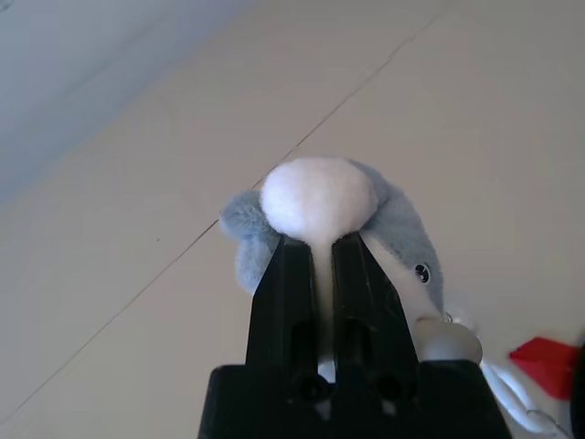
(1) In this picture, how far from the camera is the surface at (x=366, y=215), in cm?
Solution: roughly 11.9 cm
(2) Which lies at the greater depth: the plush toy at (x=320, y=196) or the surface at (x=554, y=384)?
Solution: the surface at (x=554, y=384)
